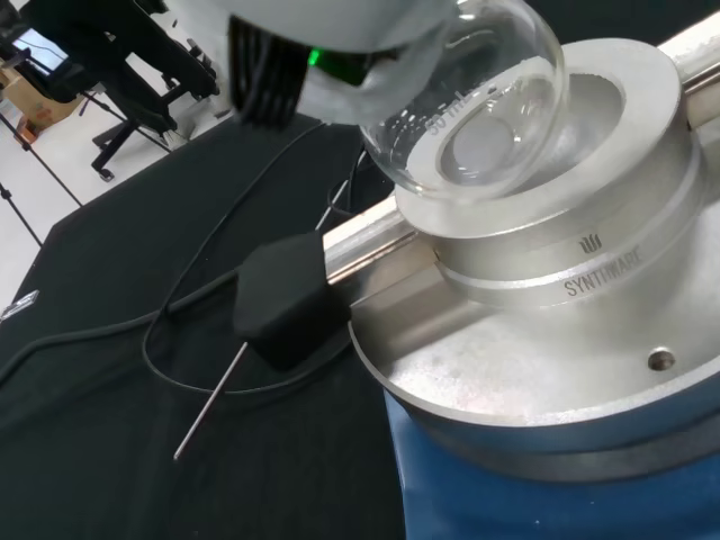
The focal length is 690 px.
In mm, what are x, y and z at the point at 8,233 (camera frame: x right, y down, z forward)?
(-1657, -176, 3243)

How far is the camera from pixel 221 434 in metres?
0.35

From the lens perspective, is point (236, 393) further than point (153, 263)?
No

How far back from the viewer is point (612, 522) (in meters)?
0.16

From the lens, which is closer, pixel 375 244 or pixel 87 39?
pixel 375 244

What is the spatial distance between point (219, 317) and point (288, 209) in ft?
0.33

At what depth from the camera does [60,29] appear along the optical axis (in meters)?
2.55

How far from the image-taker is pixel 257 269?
21.4cm

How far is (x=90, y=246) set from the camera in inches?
25.13

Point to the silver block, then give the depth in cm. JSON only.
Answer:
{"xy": [585, 259], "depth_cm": 16.3}

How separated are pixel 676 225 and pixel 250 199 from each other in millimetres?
406

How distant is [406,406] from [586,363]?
0.05 m

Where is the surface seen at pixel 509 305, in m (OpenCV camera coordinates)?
(0.038, 0.009, 0.178)

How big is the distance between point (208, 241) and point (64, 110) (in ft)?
13.24

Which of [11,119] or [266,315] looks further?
[11,119]

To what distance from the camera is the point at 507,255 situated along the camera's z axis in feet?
0.55

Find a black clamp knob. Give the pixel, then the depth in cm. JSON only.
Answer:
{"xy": [287, 302], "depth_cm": 19.3}

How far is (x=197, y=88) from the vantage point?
2.95 m

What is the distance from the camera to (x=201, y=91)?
297.9cm
